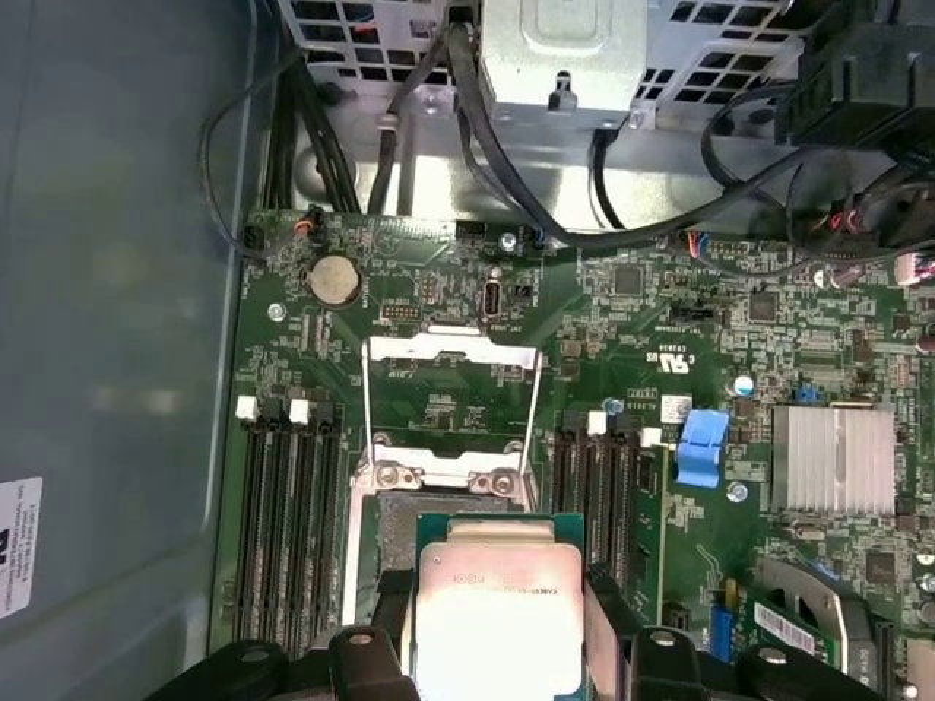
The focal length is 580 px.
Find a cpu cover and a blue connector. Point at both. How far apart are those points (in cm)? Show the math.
Cpu cover: pixel (452, 348), depth ≈ 24.0 cm
Blue connector: pixel (701, 446), depth ≈ 23.6 cm
Difference across the image ≈ 11.0 cm
Depth difference = 24.0 − 23.6 = 0.4 cm
Total distance = √(difference across the image² + depth difference²) = √(11.0² + 0.4²) = 11.0 cm
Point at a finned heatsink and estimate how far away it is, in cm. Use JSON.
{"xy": [833, 460], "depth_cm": 22.9}
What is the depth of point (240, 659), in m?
0.10
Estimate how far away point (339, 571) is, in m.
0.23
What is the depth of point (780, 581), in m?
0.20
